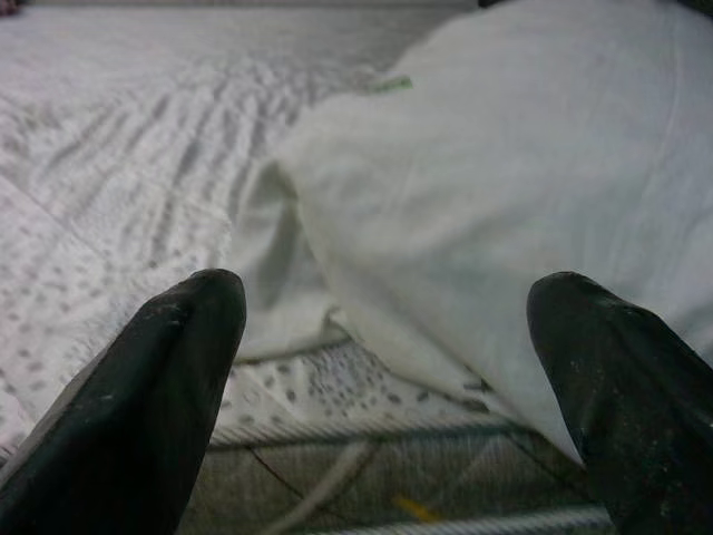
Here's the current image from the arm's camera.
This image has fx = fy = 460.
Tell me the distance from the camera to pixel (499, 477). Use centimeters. 25.9
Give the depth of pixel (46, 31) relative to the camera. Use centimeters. 99.5
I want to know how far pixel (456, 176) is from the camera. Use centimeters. 23.5
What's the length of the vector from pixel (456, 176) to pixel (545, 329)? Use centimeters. 15.2
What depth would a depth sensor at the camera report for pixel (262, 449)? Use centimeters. 24.8
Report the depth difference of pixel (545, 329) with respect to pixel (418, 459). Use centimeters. -15.8
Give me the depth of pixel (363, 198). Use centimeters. 25.4
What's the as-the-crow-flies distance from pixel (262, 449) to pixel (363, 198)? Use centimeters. 14.8
